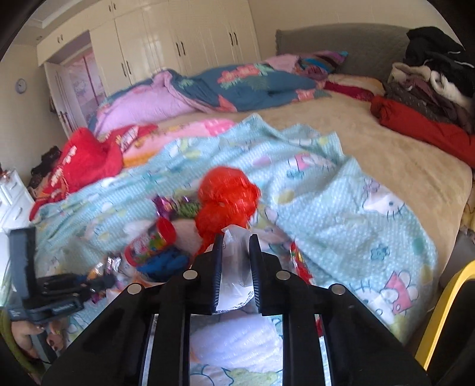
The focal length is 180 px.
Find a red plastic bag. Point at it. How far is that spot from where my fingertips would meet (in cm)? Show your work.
Where the fingertips would meet: at (237, 245), depth ≈ 12.9 cm
Red plastic bag: at (228, 196), depth ≈ 18.8 cm
Forward = object depth - fingertip depth = 18.8 - 12.9 = 5.9 cm
Right of the fingertips ≈ -0.9 cm
Down from the fingertips ≈ -3.5 cm
Straight-line distance = sqrt(forward^2 + right^2 + down^2) = sqrt(5.9^2 + (-0.9)^2 + (-3.5)^2) = 6.9 cm
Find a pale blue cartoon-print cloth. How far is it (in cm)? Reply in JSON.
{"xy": [358, 237], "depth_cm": 18.1}
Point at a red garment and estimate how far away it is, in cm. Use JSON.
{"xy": [88, 160], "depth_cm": 43.6}
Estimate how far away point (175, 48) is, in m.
1.819
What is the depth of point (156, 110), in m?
0.918
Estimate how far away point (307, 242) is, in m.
0.186
